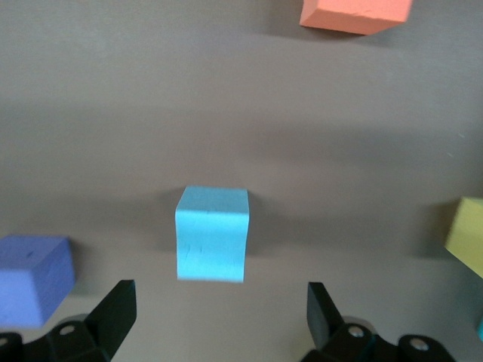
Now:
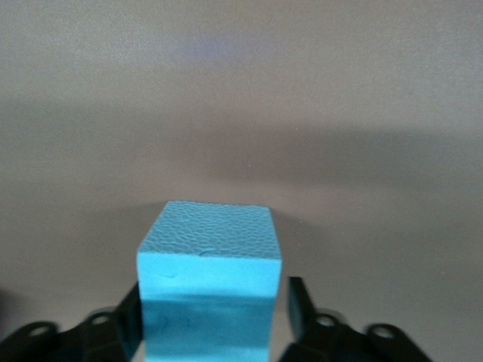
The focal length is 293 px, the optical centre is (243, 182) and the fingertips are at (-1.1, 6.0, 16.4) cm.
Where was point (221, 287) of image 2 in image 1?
[218, 229]
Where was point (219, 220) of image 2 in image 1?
[217, 196]
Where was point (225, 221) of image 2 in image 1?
[220, 197]
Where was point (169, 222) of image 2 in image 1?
[189, 197]
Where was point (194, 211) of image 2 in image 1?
[202, 191]
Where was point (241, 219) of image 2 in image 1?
[229, 195]
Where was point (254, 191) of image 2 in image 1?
[238, 179]
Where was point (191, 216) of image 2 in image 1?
[201, 194]
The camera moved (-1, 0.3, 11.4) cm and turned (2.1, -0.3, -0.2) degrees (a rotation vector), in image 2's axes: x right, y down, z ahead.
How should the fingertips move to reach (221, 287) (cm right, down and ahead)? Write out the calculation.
Same point in image 1: (218, 229)
Lens distortion: small
With the camera's turn undone = (218, 229) rotated by (-2.1, 0.3, 0.2) degrees = (219, 240)
Parallax in y = 240 − 287 = -47 px
Pixels from centre = 240 − 182 = 58 px
Depth = (focal length × move down − pixels from centre × move ahead) / parallax = (293 × 0.3 − 58 × 11.4) / (-47) = (87.9 − 661.2) / (-47) = -573.3 / (-47) = 12.2 cm
Right of the camera = (x − centre x) × depth / focal length = (221 − 243) × 12.2 / 293 = -0.9 cm
Down from the camera = (y − centre y) × depth / focal length = (287 − 182) × 12.2 / 293 = 4.4 cm
Offset = (right, down, depth) − fingertips = (-0.9, 4.4, 12.2) − (-1.1, 6.0, 16.4) = (0.2, -1.6, -4.2) cm
Between the fingers? no
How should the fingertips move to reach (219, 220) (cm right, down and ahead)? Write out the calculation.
Same point in image 1: (217, 196)
Lens distortion: small
With the camera's turn undone = (217, 196) rotated by (-2.1, 0.3, 0.2) degrees = (218, 207)
Parallax in y = 207 − 220 = -13 px
Pixels from centre = 207 − 182 = 25 px
Depth = (focal length × move down − pixels from centre × move ahead) / parallax = (293 × 0.3 − 25 × 11.4) / (-13) = (87.9 − 285) / (-13) = -197.1 / (-13) = 15.2 cm
Right of the camera = (x − centre x) × depth / focal length = (219 − 243) × 15.2 / 293 = -1.2 cm
Down from the camera = (y − centre y) × depth / focal length = (220 − 182) × 15.2 / 293 = 2.0 cm
Offset = (right, down, depth) − fingertips = (-1.2, 2.0, 15.2) − (-1.1, 6.0, 16.4) = (-0.1, -4.0, -1.2) cm
Between the fingers? no
